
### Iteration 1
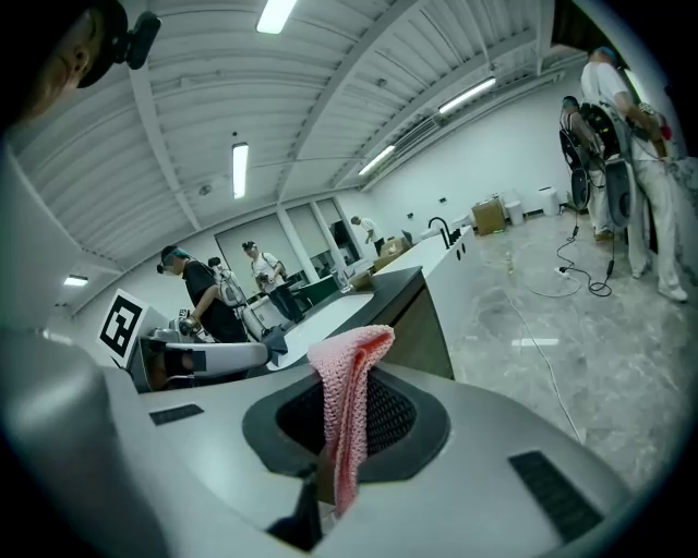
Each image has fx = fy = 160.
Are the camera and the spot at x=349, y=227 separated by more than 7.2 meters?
Nope.

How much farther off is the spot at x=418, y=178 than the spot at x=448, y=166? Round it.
Approximately 0.7 meters.

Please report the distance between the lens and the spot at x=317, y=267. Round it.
Approximately 4.4 meters.

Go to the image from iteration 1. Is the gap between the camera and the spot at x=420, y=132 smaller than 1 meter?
Nope.

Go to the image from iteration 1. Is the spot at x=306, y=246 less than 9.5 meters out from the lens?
Yep.


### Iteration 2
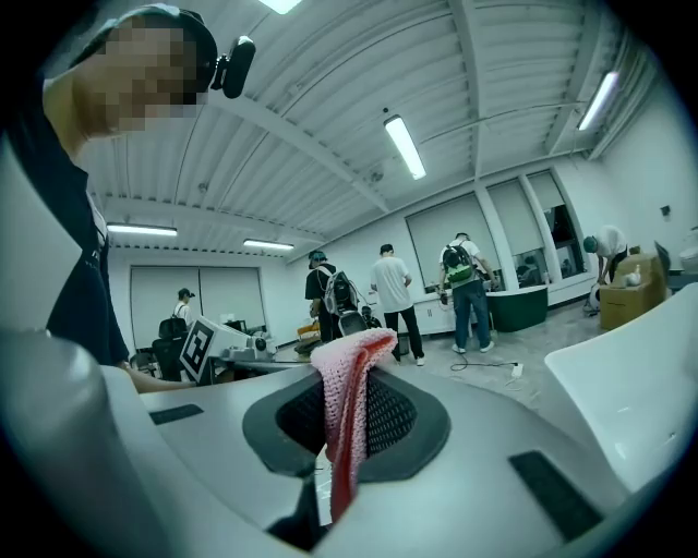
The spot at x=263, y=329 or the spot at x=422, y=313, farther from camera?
The spot at x=263, y=329.

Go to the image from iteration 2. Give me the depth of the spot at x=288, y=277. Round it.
Approximately 5.1 meters.

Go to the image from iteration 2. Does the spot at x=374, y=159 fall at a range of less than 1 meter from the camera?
Nope.

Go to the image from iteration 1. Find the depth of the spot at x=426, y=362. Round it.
Approximately 0.6 meters.

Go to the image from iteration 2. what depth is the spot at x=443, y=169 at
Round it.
Approximately 2.5 meters.

